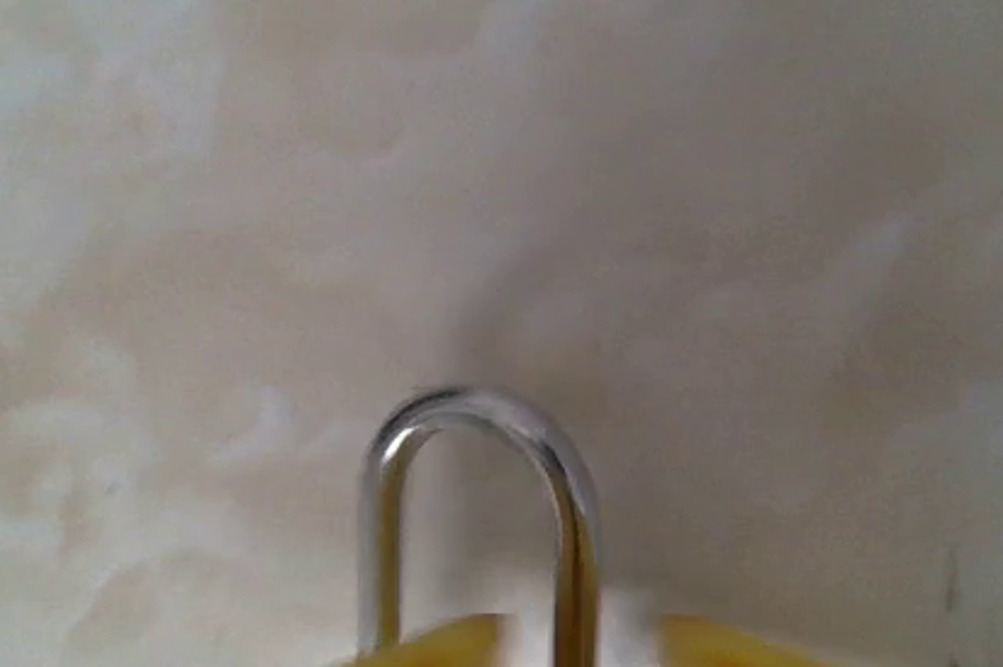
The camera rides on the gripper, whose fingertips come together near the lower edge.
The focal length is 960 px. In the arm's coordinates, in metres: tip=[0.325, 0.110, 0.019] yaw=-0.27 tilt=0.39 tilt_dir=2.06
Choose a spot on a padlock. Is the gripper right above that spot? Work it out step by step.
Padlock: at (485, 415)
Where the gripper would land: (604, 617)
Error right in the image ≈ -0.013 m
Error up in the image ≈ 0.021 m
Image right, in the arm's axes = (cos(yaw), sin(yaw)) = (cos(-0.27), sin(-0.27)) = (0.964, -0.267)
Image up, in the arm's axes = (-sin(yaw), cos(yaw)) = (0.267, 0.964)
Move = error right × image right + error up × image up = -0.013 × (0.964, -0.267) + 0.021 × (0.267, 0.964) = (-0.007, 0.024) m
Goal = tip + move = (0.325, 0.110) + (-0.007, 0.024) = (0.318, 0.134) m
Distance to move = √((-0.007)² + 0.024²) = 0.025 m
Lined up (within 0.02 m)? 0.025 ≥ 0.02, so no
